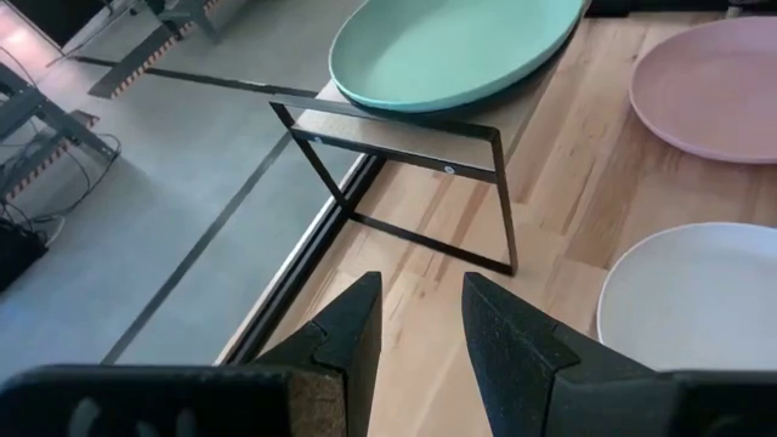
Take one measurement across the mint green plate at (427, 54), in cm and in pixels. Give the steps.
Actual size ≈ 17.5 cm
Opposite edges: (330, 55), (550, 55)
Size in the image = 550 − 330 = 220 px
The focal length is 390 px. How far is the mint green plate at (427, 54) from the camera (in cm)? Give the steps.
Distance from the camera = focal length × actual size / size in the image = 390 × 17.5 / 220 = 31.0 cm
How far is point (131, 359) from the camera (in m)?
1.593
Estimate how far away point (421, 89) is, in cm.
29.9
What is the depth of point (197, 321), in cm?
159.1
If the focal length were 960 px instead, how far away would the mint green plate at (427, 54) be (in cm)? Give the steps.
Distance from the camera = focal length × actual size / size in the image = 960 × 17.5 / 220 = 76.4 cm
